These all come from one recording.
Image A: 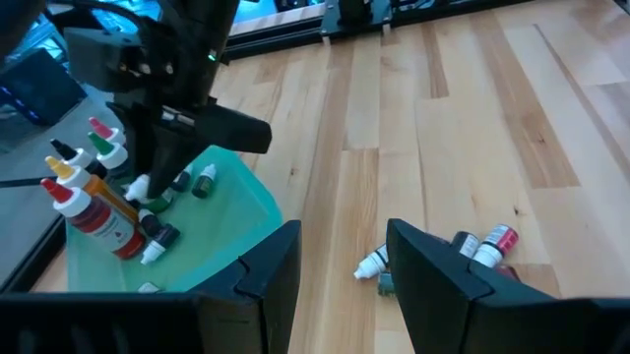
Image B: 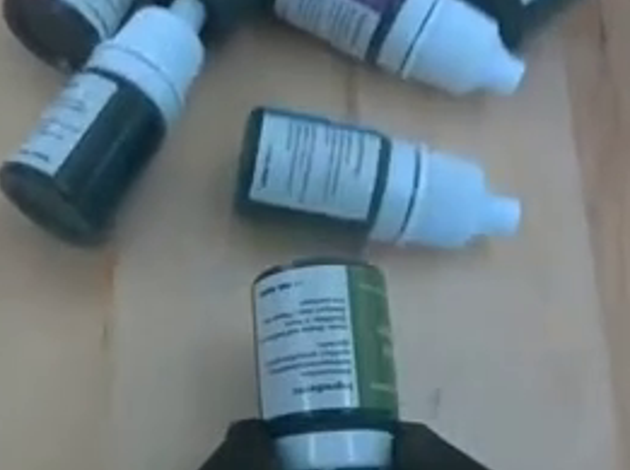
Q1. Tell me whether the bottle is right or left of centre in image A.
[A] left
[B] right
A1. A

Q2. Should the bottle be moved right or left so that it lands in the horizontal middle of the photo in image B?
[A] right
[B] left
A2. A

